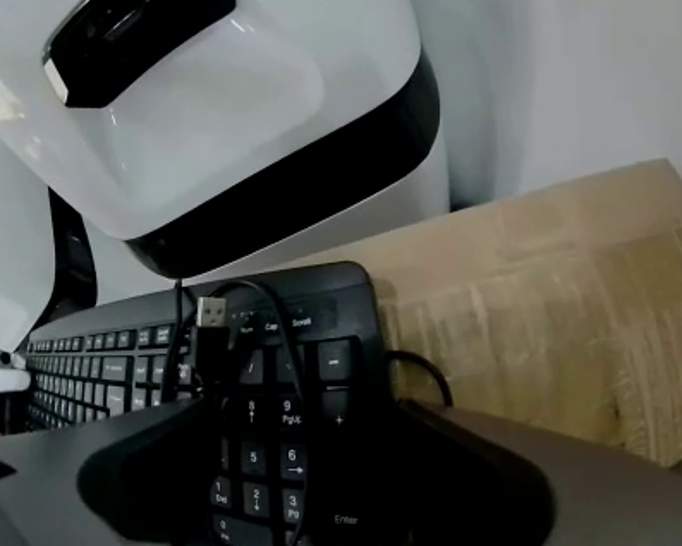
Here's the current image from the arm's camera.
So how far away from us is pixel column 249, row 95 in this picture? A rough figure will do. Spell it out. Nineteen centimetres.
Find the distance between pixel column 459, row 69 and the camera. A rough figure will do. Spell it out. Thirty-one centimetres.
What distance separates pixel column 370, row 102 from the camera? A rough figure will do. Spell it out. Twenty-four centimetres.
